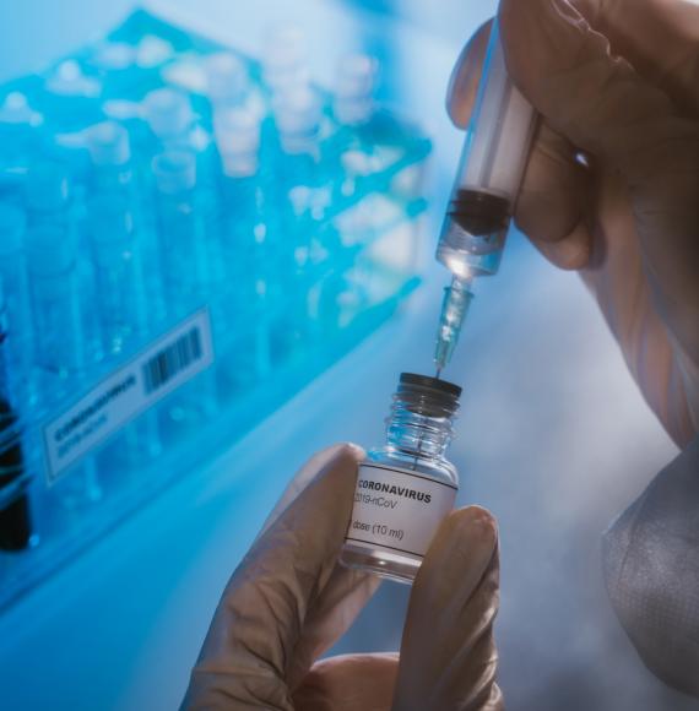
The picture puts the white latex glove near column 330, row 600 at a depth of 31.3 cm.
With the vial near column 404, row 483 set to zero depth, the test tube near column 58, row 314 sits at 5.7 cm.
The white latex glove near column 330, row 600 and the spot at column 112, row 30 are 20.3 cm apart.
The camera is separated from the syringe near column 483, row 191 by 31.9 cm.
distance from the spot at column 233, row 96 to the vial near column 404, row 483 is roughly 15.1 cm
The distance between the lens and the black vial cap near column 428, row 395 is 28.8 cm.
